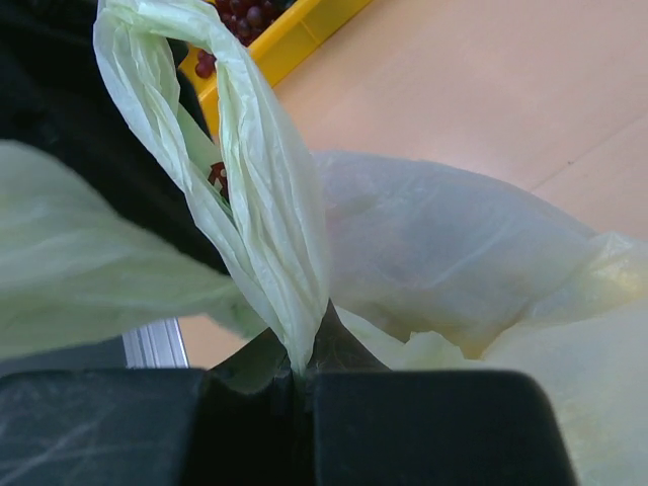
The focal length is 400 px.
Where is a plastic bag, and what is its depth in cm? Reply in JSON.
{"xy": [268, 237], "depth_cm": 10.1}
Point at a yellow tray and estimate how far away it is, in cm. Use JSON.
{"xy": [311, 20], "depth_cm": 42.1}
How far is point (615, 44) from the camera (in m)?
0.293
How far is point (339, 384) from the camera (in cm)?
3.4
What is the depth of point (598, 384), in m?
0.193
